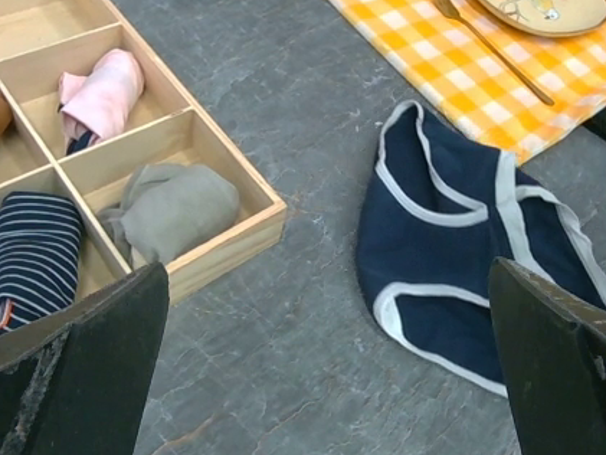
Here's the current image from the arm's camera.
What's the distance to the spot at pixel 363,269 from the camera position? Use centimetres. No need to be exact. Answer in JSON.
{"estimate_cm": 43}
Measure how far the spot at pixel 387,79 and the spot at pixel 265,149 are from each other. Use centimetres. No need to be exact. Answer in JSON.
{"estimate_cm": 16}
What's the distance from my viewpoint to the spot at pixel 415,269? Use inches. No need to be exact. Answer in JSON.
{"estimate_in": 17}
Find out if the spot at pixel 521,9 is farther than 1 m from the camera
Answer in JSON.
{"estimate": false}
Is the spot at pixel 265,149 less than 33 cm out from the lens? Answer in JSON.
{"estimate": false}
